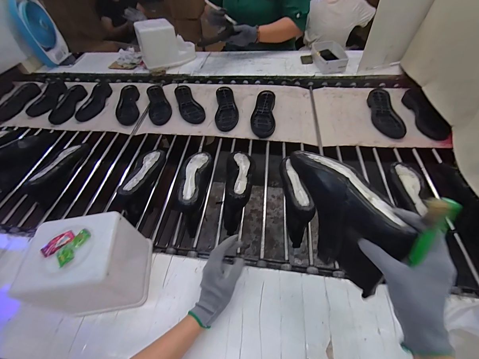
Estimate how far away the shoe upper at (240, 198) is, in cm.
65.1
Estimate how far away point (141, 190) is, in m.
0.650
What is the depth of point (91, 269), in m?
0.370
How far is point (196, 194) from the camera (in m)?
0.607
